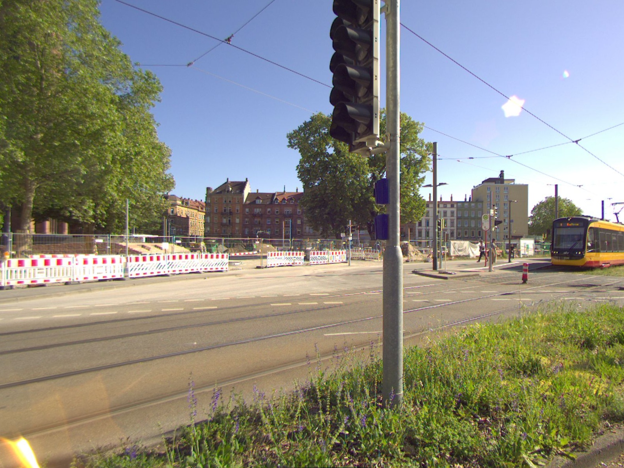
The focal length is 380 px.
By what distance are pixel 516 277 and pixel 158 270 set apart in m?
17.2

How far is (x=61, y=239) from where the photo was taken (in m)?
60.2

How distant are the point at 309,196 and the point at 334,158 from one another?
738 cm

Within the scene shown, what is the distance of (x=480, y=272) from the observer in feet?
63.3

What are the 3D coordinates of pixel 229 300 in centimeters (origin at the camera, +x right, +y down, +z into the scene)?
(-210, 165, 1007)

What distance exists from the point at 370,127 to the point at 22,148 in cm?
2802

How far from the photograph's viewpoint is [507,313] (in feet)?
26.1

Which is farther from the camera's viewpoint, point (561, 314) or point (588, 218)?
point (588, 218)

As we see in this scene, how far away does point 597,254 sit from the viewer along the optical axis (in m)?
24.4

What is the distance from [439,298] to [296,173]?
48.3m

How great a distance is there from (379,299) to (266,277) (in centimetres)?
762

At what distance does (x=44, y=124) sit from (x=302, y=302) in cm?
3121

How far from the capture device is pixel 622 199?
3351 cm

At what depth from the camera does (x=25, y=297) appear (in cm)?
1134

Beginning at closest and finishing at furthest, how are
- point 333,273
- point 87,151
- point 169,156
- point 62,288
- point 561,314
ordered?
1. point 561,314
2. point 62,288
3. point 333,273
4. point 87,151
5. point 169,156

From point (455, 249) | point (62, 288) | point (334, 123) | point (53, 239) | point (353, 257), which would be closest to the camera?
point (334, 123)

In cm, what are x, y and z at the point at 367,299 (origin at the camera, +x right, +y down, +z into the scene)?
(147, 165, 995)

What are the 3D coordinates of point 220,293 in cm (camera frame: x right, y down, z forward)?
(-268, 168, 1153)

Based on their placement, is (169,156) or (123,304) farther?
(169,156)

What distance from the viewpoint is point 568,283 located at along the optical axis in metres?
14.0

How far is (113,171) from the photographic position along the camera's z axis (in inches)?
1163

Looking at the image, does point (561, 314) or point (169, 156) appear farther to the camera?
point (169, 156)

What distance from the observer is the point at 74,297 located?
11095 mm
